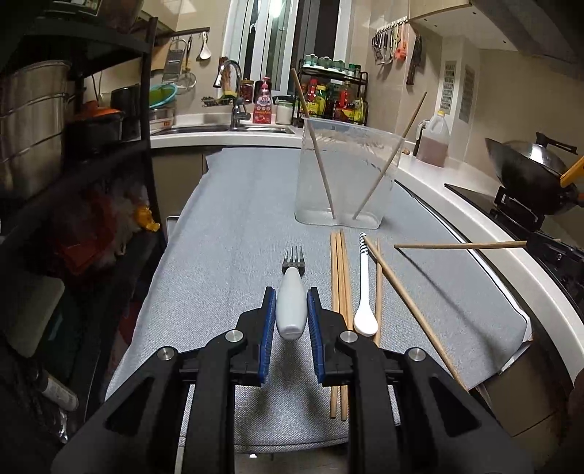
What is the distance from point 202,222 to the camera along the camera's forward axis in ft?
1.022

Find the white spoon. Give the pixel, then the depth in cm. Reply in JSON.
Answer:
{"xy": [364, 292], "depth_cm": 21.9}

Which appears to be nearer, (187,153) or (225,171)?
(225,171)

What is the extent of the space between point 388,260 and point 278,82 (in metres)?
1.354

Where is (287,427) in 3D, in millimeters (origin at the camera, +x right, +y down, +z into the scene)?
(-4, 126, 108)

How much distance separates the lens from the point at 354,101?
108.1 centimetres

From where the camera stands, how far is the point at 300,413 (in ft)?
0.388

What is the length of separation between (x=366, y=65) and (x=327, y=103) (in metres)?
0.396

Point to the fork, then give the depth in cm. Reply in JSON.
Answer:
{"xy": [291, 306], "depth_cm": 11.4}

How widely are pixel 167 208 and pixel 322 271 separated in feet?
2.698

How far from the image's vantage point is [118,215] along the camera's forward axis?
649 millimetres

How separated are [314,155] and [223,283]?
0.654 ft

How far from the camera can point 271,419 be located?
112 millimetres

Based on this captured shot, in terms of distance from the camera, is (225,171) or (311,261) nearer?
(311,261)

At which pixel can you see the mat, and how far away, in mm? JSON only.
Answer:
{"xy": [234, 226], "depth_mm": 310}

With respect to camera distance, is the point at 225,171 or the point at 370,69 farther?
the point at 370,69

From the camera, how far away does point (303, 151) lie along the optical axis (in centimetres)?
28.6

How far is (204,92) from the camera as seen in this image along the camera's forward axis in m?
1.044

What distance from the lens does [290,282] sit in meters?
0.134

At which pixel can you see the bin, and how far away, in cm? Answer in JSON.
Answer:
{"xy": [345, 175], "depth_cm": 30.5}

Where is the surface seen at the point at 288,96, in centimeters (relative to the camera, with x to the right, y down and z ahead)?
(-2.6, -86.0, 117.5)
